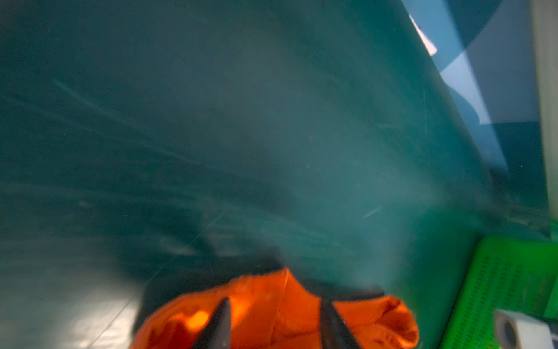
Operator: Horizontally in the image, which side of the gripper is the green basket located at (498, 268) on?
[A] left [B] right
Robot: [B] right
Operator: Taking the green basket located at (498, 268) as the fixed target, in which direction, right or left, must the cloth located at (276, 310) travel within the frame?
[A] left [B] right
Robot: [B] right
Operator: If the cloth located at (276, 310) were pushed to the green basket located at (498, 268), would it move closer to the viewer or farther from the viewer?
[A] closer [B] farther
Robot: [B] farther
